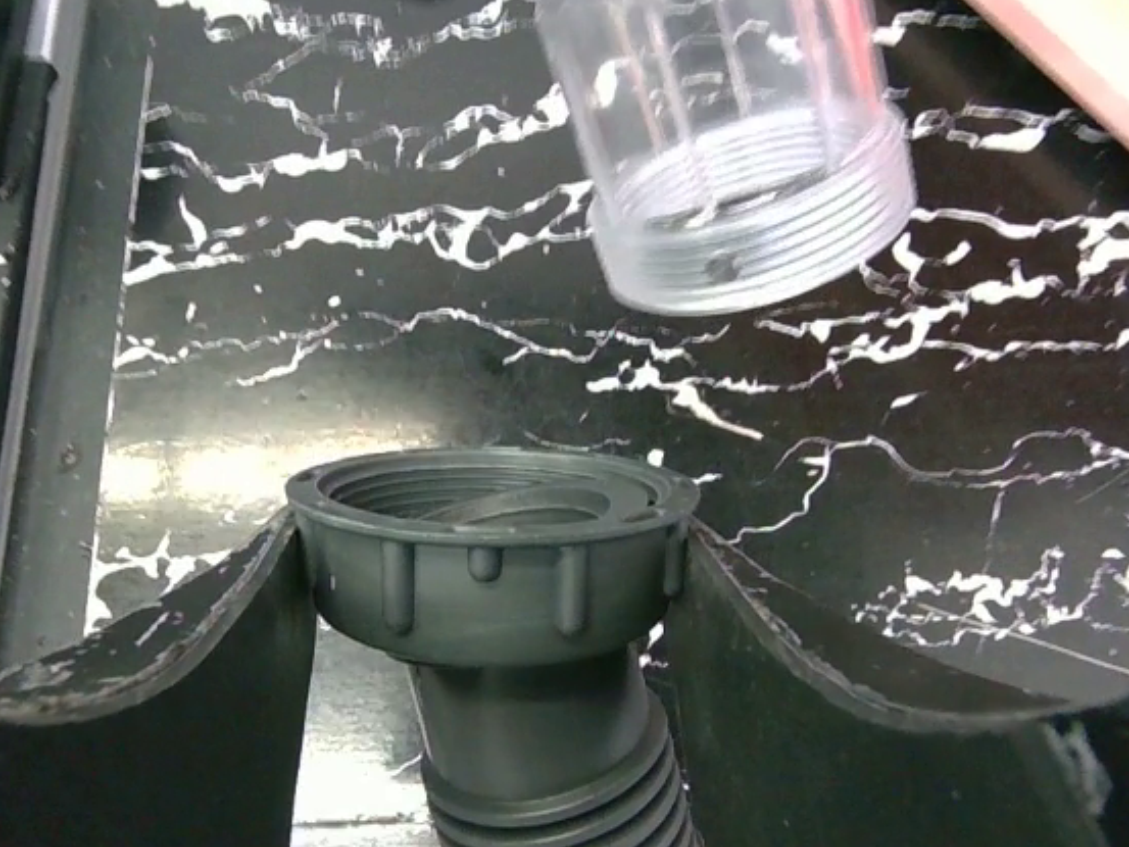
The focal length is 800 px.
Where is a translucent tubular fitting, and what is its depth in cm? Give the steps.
Location: (715, 64)
Edges: (577, 138), (879, 61)
Size in pixels = √((879 - 577)² + (138 - 61)²) = 312 px
Real size ≈ 5.0 cm
Distance from the camera = focal length · real size / size in pixels = 800 · 5.0 / 312 = 12.8 cm
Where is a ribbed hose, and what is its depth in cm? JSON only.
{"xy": [615, 839], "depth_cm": 12.0}
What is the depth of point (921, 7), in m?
0.35
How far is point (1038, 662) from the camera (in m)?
0.26
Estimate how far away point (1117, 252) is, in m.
0.31
